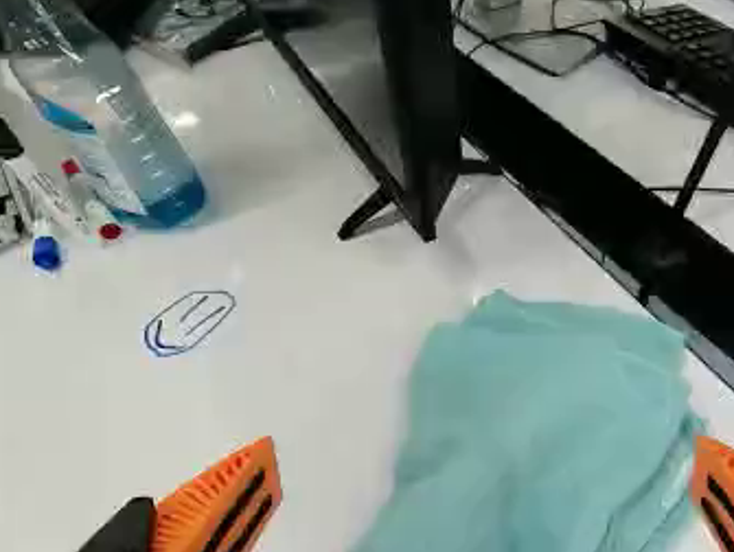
depth at the table at pixel (x=270, y=399) - 36.1 centimetres
pixel (x=483, y=263) camera range - 40.4 centimetres
pixel (x=448, y=112) depth from viewpoint - 33.5 centimetres
